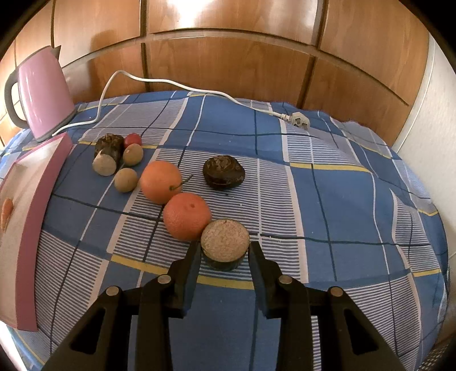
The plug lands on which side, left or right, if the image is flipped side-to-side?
left
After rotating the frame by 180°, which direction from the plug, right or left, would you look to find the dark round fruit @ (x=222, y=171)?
right
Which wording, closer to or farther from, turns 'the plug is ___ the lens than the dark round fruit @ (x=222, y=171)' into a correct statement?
farther from
